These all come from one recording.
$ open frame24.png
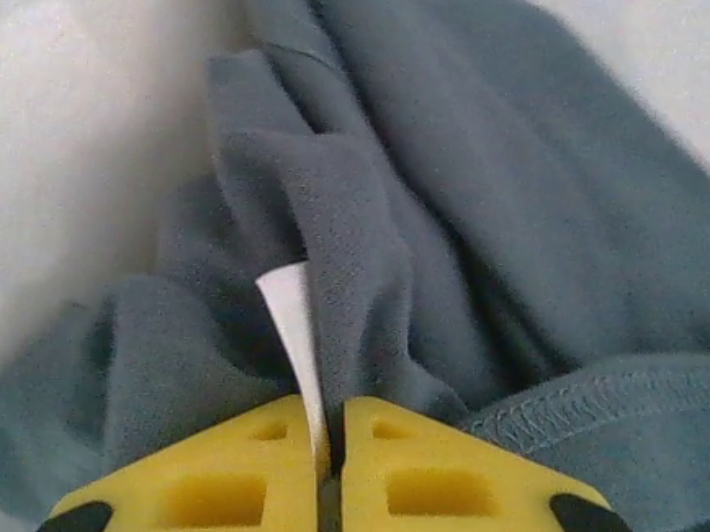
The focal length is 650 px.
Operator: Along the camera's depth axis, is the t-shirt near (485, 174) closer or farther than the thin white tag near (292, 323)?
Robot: farther
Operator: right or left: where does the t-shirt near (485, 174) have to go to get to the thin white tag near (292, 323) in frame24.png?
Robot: left
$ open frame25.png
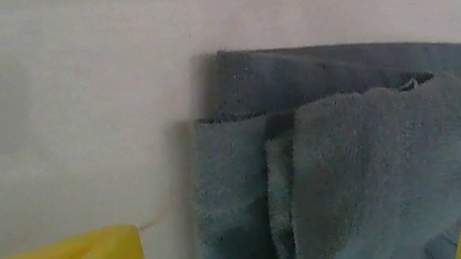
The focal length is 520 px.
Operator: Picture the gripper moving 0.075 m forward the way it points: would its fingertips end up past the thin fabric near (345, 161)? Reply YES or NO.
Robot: YES
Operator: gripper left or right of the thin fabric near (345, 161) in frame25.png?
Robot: left
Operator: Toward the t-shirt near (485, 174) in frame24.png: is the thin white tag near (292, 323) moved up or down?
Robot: up
